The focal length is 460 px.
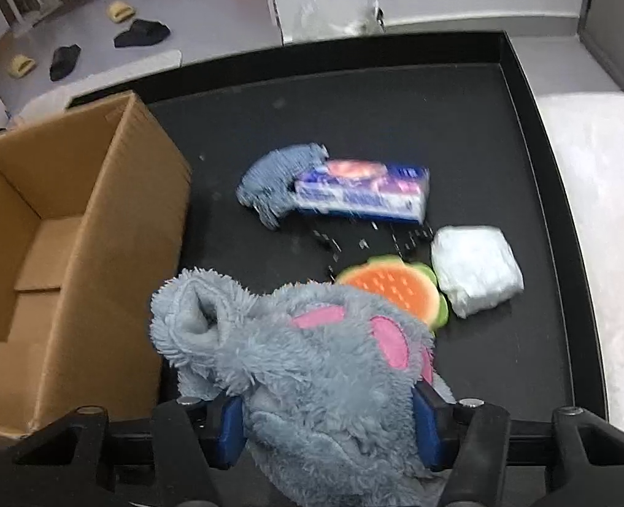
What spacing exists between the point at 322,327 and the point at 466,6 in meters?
1.219

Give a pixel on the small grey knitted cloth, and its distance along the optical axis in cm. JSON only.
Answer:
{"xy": [275, 175], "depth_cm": 27.0}

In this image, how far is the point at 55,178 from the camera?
28.7 centimetres

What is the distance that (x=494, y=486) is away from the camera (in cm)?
6.0

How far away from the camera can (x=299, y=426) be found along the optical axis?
0.356 ft

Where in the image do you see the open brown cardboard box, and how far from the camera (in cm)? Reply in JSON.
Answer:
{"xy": [31, 259], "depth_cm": 29.7}

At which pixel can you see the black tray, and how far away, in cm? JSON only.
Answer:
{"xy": [529, 112], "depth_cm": 26.3}

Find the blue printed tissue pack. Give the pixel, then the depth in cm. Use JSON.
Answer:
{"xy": [358, 189], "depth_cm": 23.7}

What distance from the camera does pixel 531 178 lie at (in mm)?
261

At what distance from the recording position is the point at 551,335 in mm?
210

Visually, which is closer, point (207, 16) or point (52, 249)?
point (52, 249)

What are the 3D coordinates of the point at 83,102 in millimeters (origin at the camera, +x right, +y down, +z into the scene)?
(-218, -145, 380)

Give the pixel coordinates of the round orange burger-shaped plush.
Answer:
[397, 290]

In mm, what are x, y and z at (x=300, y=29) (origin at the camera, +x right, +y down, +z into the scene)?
(-31, -532, 993)

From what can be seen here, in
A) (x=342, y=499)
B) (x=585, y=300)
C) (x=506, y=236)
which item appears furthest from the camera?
(x=506, y=236)

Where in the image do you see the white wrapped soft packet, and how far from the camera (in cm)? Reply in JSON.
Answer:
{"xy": [476, 268], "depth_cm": 21.1}

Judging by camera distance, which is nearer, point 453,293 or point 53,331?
point 53,331

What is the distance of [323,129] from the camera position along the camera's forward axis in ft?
1.039

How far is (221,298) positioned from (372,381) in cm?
4.7

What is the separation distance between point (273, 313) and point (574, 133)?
0.262 metres

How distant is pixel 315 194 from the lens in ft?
0.801

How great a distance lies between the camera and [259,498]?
0.190m

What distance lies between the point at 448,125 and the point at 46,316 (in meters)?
0.301
